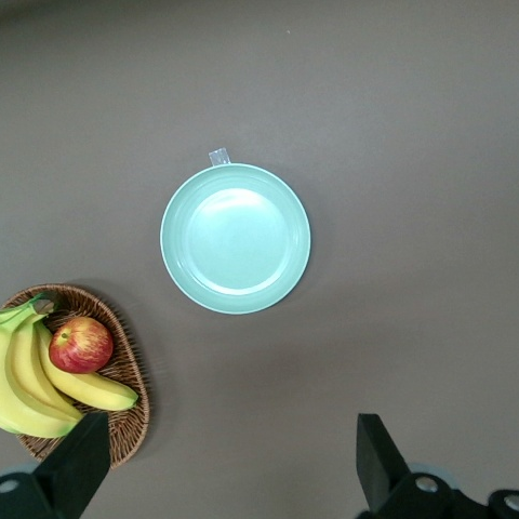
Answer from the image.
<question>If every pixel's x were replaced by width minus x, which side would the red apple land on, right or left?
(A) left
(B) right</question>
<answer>(B) right</answer>
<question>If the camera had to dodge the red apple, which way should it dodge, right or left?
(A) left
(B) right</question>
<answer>(B) right</answer>
